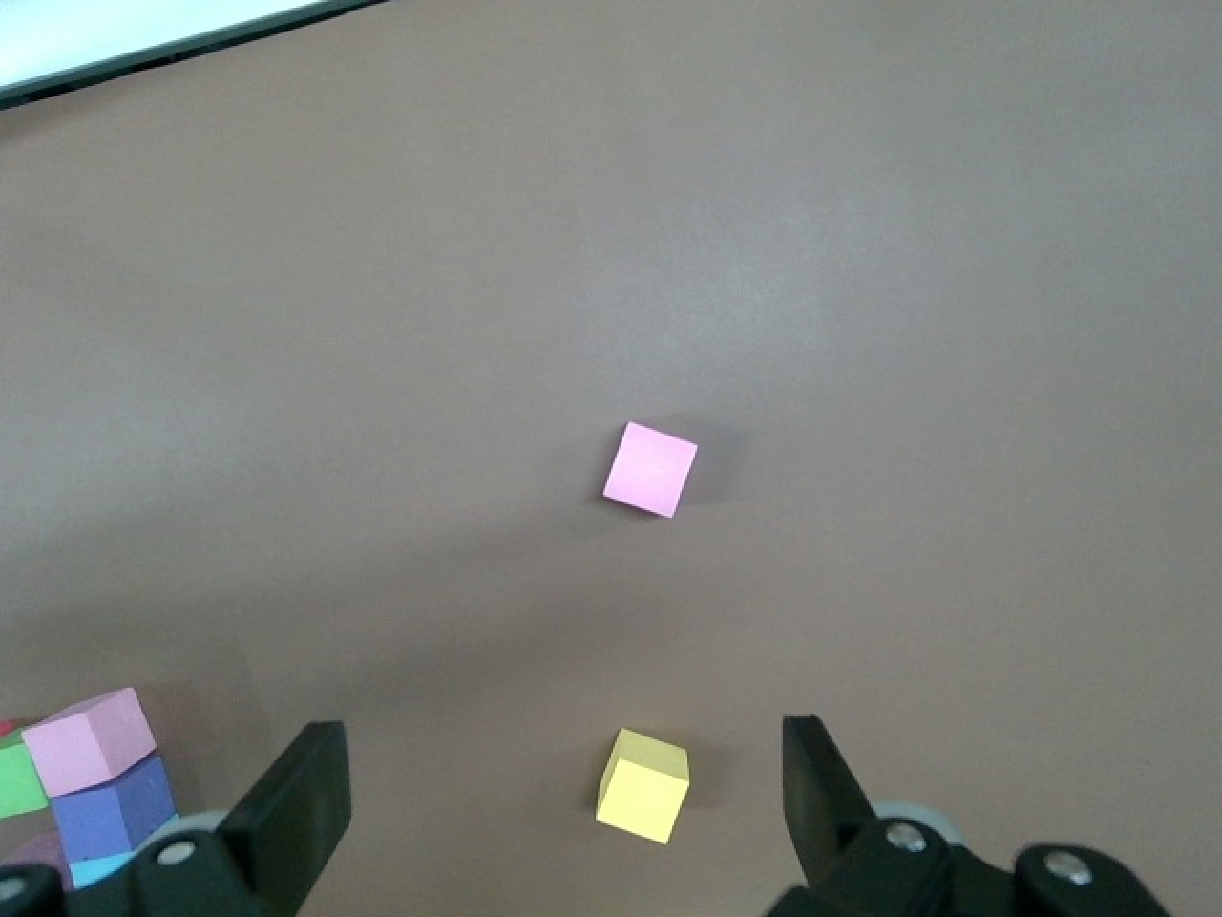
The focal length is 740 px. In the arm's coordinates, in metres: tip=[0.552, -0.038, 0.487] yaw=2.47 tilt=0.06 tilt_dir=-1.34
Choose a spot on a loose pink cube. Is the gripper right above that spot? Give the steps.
Loose pink cube: pixel (652, 467)
Spot straight below the gripper: (624, 494)
Gap right in the picture ≈ 0.022 m
Gap up in the picture ≈ 0.022 m
Picture right, in the arm's axes = (cos(yaw), sin(yaw)) = (cos(2.47), sin(2.47)) = (-0.783, 0.622)
Picture up, in the arm's axes = (-sin(yaw), cos(yaw)) = (-0.622, -0.783)
Move = gap right × picture right + gap up × picture up = 0.022 × (-0.783, 0.622) + 0.022 × (-0.622, -0.783) = (-0.031, -0.004) m
New position = tip + move = (0.552, -0.038) + (-0.031, -0.004) = (0.521, -0.042) m
Distance to move = √((-0.031)² + (-0.004)²) = 0.031 m
Lined up (within 0.02 m)? 0.031 ≥ 0.02, so no
